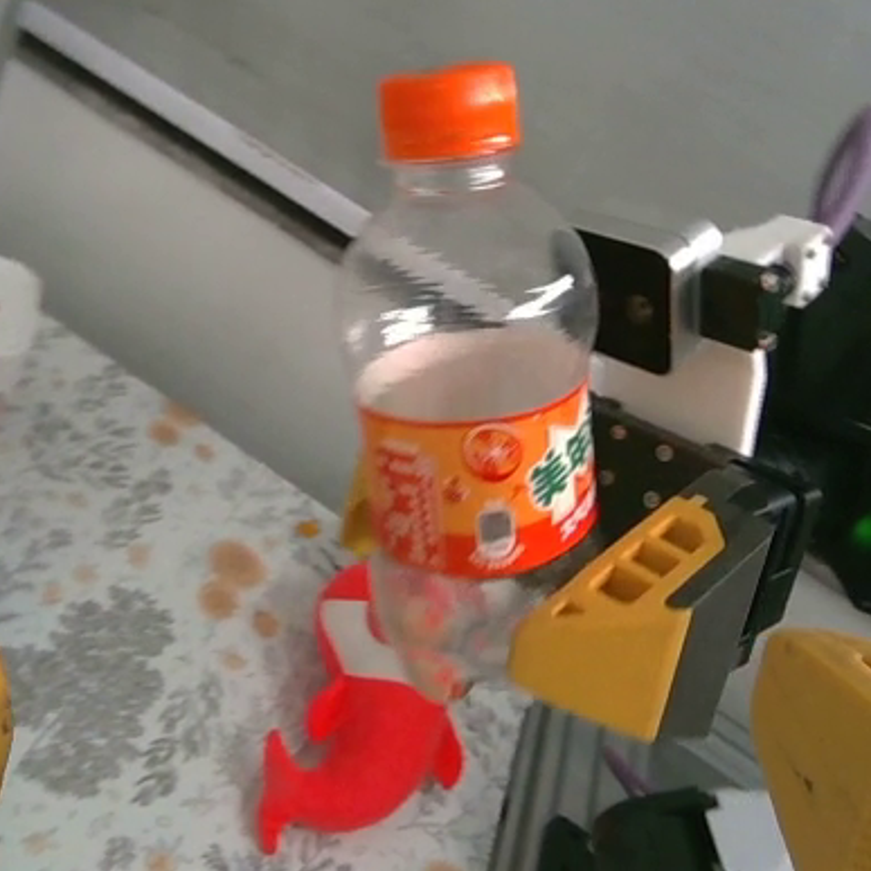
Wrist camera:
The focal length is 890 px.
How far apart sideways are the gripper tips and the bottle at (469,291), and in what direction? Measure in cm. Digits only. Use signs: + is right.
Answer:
+2.0
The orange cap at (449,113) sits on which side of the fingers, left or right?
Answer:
right
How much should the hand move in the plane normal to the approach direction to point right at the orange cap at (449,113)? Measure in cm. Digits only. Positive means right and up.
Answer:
(+1.5, +3.7)
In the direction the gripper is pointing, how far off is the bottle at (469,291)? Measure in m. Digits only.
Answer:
0.110
